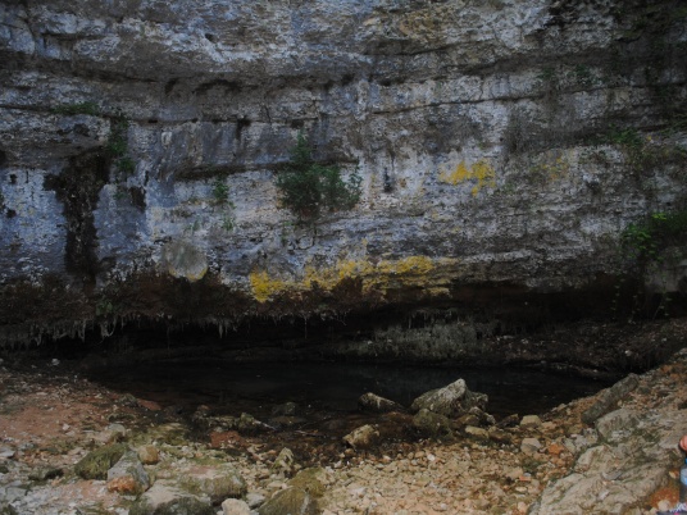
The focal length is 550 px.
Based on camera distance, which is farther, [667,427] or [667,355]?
[667,355]

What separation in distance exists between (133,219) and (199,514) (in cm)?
738

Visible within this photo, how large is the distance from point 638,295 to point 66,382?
10816mm

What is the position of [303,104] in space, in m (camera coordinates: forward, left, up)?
(11.24, 0.82, 3.11)

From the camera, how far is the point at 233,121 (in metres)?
11.3

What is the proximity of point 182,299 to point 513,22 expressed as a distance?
27.6 feet

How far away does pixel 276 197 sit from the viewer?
11.4 metres

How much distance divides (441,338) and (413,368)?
0.96 m

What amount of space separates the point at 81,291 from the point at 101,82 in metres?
4.06

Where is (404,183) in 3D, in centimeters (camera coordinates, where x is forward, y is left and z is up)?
(1124, -124, 150)

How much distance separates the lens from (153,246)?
11.2 m

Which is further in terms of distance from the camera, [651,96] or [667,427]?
[651,96]

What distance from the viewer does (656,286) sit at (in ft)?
34.5

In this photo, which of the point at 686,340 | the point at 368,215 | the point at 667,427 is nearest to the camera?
the point at 667,427

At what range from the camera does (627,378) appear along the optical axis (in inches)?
298

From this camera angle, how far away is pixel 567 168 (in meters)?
10.6

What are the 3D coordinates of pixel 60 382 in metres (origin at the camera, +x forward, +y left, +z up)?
(9.69, 4.90, -2.17)

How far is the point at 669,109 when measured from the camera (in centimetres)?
1029

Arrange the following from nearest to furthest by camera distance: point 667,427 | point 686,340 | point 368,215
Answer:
1. point 667,427
2. point 686,340
3. point 368,215

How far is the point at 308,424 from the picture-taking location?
800 centimetres

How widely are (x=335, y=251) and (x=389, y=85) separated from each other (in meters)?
3.51

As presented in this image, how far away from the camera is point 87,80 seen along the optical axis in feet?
33.7

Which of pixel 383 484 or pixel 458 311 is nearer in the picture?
pixel 383 484
